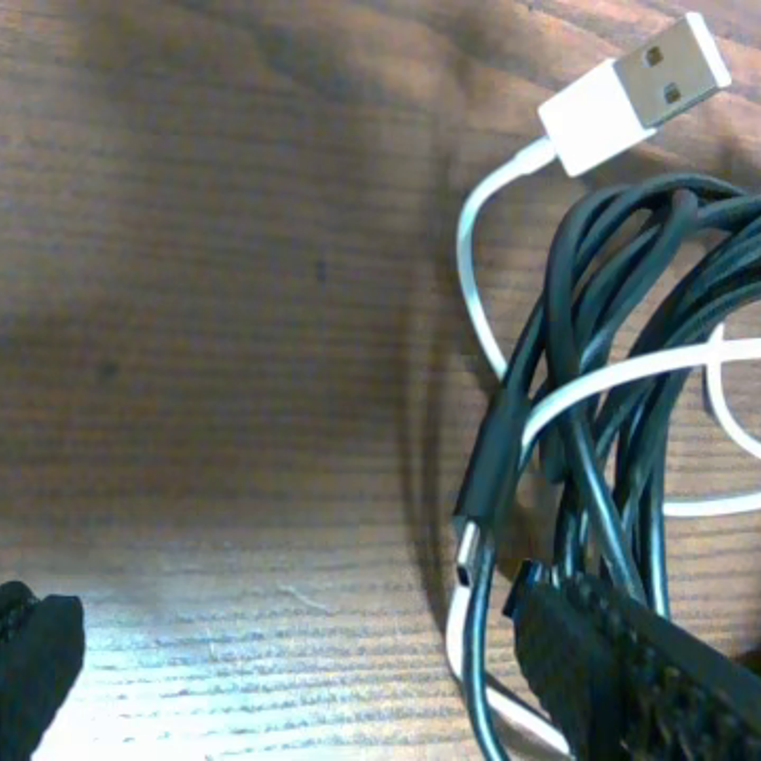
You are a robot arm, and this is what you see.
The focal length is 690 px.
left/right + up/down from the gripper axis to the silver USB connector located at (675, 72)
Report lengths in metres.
0.058 metres to the right / 0.069 metres up

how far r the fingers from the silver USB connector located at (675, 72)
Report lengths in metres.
0.099 metres

